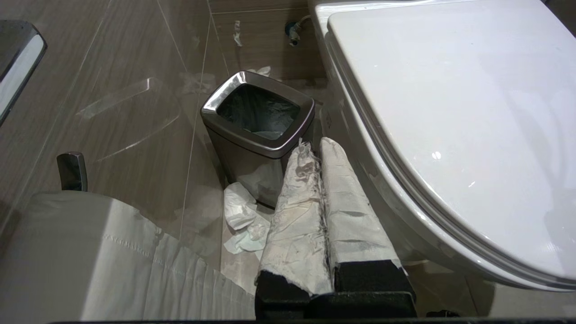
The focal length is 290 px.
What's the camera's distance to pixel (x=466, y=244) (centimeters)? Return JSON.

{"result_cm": 34.5}

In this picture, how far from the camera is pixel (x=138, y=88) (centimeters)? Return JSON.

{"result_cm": 40.0}

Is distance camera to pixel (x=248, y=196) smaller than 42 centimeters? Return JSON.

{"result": false}

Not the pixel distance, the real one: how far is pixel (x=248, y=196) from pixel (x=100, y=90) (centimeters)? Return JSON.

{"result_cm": 52.7}

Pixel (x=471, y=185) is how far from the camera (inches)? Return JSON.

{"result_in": 14.1}

